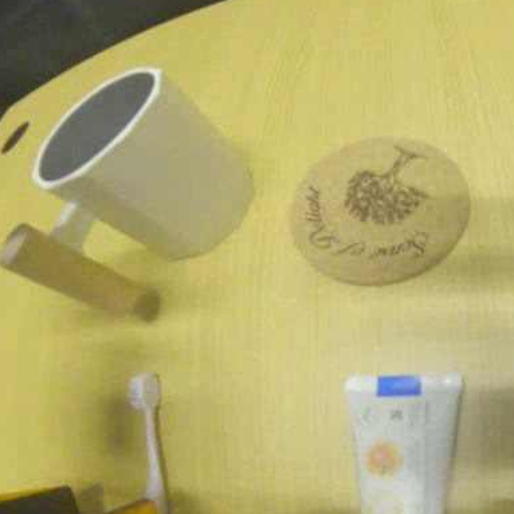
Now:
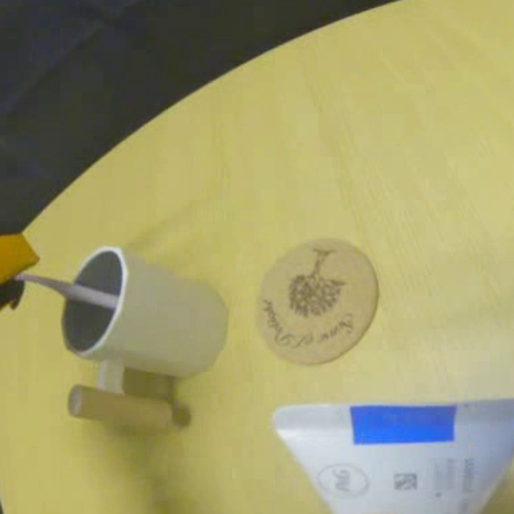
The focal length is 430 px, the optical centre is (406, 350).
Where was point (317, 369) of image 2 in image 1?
[355, 291]
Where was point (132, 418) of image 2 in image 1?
[82, 289]
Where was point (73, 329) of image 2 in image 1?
[54, 153]
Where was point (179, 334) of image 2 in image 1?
[188, 195]
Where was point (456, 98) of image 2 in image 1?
out of view
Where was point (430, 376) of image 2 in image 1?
[506, 336]
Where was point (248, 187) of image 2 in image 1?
[332, 70]
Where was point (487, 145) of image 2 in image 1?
out of view
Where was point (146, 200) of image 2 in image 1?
[200, 64]
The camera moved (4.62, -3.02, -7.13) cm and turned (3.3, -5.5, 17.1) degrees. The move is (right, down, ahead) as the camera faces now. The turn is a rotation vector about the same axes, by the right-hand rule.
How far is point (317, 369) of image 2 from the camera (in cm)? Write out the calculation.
Match in image 1: (355, 291)
Lens distortion: too large to triangulate
Depth ~ 28.0 cm
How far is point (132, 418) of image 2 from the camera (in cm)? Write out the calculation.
Match in image 1: (82, 289)
Lens distortion: too large to triangulate
Depth ~ 24.4 cm
